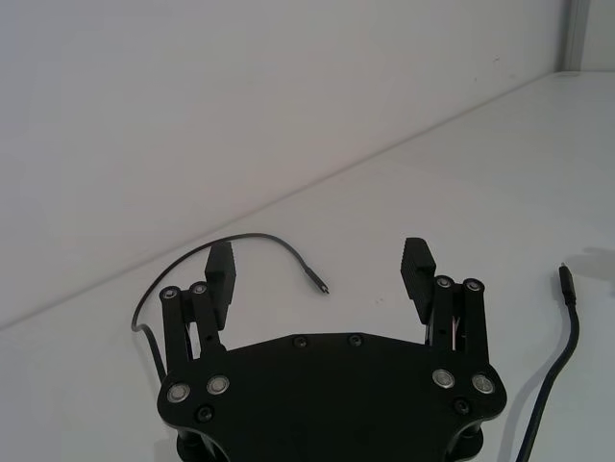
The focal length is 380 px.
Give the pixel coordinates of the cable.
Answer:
[291, 250]

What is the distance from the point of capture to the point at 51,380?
365 millimetres

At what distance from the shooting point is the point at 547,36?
0.801 meters

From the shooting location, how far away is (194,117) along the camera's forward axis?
475mm

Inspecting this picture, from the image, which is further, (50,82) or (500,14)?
(500,14)

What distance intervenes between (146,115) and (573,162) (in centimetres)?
51.7

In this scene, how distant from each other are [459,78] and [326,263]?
515 millimetres

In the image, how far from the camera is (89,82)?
1.316ft

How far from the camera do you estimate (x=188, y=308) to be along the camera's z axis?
0.145 meters

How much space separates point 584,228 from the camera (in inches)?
13.67

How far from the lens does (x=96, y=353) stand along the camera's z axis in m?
0.384

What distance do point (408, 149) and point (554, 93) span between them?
31.8 cm

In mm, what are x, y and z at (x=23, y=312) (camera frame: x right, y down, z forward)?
(-333, 94, 440)

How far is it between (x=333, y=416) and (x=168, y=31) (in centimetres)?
46.1

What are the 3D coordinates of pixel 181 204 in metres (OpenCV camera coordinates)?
(-0.167, -0.037, 0.504)

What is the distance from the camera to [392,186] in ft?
1.693

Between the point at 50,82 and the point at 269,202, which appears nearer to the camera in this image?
the point at 50,82

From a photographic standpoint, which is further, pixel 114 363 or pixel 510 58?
pixel 510 58
